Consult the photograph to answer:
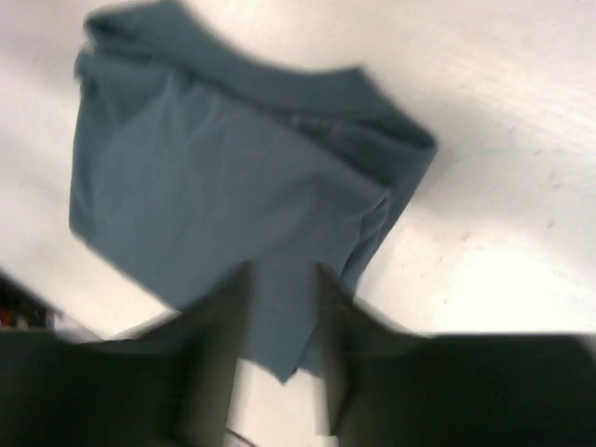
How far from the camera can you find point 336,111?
0.240m

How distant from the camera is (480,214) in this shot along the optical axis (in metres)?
0.228

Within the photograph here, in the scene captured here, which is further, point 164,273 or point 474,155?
point 164,273

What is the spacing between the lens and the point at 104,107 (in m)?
0.284

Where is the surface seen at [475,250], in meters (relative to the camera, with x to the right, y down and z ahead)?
(0.115, 0.014, 0.235)

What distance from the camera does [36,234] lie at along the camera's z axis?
16.01 inches

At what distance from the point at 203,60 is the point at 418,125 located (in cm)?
16.1

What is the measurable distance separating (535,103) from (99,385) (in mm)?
239

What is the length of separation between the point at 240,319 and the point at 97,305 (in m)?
0.364

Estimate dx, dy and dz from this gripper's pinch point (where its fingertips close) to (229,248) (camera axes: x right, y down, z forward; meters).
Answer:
(-0.046, -0.002, 0.130)

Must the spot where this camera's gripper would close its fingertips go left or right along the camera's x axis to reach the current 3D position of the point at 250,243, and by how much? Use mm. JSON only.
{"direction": "left", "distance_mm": 30}

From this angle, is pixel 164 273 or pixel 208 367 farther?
pixel 164 273

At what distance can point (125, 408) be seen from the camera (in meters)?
0.044

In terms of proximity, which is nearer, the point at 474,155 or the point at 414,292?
the point at 474,155

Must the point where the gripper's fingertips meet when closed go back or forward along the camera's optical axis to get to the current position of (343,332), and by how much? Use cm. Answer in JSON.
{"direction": "back", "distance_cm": 7.3}

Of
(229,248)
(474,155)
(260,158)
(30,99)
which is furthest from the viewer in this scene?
(30,99)

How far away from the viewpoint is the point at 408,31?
213 millimetres

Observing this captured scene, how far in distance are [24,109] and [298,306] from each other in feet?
1.104

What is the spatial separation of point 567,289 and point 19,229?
528mm

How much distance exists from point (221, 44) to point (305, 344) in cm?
22.6

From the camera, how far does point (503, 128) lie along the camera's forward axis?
8.25 inches

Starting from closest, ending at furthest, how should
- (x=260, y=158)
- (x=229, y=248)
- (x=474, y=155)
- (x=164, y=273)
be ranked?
(x=474, y=155) → (x=260, y=158) → (x=229, y=248) → (x=164, y=273)

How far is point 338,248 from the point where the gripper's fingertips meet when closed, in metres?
0.098

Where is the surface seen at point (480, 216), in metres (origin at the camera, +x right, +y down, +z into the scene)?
(0.114, -0.008, 0.228)

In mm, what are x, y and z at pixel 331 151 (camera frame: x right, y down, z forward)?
(22, -50, 235)

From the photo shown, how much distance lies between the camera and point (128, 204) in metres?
0.306

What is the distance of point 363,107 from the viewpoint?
0.761 ft
